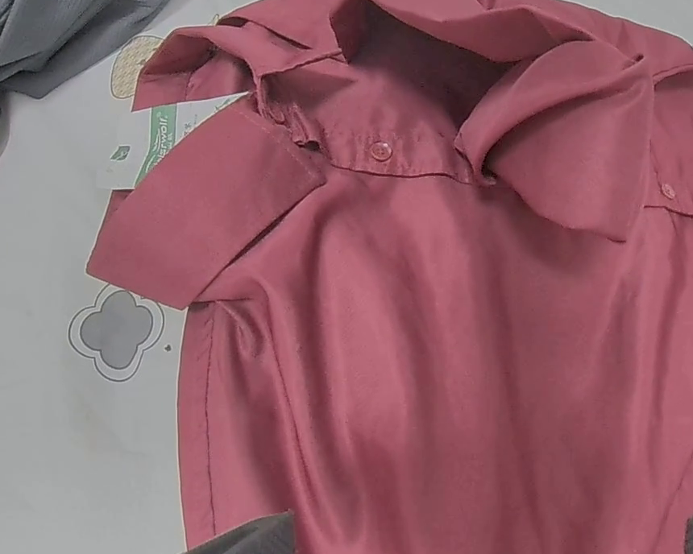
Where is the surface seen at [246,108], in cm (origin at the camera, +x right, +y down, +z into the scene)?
(-4.7, -7.4, 18.7)

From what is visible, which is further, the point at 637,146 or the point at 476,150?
the point at 476,150

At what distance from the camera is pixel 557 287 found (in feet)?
0.637

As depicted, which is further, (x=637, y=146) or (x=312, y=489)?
(x=312, y=489)

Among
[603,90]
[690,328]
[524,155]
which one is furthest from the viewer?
[690,328]

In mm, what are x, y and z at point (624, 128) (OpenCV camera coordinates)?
(88, -53, 115)

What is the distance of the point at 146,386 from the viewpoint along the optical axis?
0.191m

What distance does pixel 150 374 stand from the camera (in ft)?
0.635

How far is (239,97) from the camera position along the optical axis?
7.73 inches

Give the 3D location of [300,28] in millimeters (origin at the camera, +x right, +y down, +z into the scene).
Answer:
(-35, -152, 248)

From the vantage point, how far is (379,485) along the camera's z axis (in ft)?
0.517

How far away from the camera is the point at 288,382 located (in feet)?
0.552

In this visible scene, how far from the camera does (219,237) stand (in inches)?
6.86

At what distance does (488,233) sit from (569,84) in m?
0.097

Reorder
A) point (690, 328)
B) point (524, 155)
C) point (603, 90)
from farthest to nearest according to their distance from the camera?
point (690, 328), point (524, 155), point (603, 90)

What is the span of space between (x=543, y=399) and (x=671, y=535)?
9.5 centimetres

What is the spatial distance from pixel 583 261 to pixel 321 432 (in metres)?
0.158

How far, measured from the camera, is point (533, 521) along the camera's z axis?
5.81 inches

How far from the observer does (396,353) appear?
0.573 ft

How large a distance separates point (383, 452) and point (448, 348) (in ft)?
0.174

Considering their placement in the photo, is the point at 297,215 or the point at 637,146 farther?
the point at 297,215

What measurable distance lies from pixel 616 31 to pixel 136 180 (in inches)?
12.93

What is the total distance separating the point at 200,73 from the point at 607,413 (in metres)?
0.295
